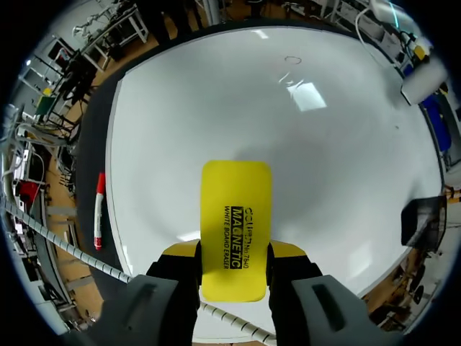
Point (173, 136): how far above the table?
Its height is 0 mm.
